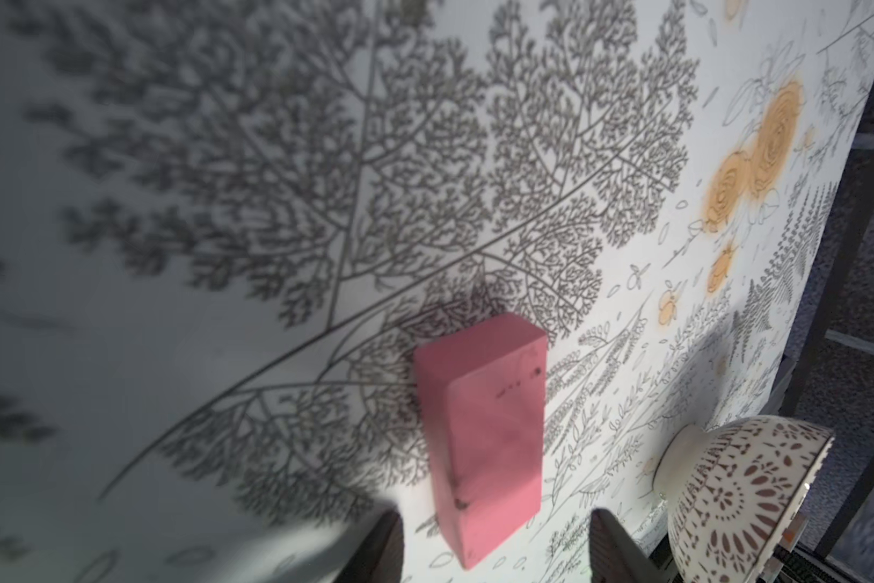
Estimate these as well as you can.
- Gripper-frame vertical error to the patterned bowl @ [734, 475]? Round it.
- 5 cm down
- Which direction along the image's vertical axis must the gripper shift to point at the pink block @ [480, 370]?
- up
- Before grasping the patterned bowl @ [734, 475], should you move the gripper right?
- yes
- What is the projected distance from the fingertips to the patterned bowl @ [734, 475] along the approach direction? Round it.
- approximately 6 cm
